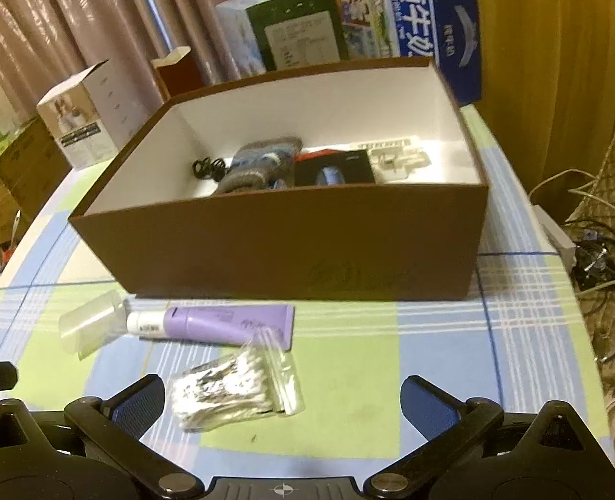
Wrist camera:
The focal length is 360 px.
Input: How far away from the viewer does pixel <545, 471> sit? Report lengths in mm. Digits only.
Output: 49
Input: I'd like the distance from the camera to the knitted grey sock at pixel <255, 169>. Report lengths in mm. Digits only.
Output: 376
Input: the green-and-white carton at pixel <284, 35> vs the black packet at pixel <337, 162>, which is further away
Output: green-and-white carton
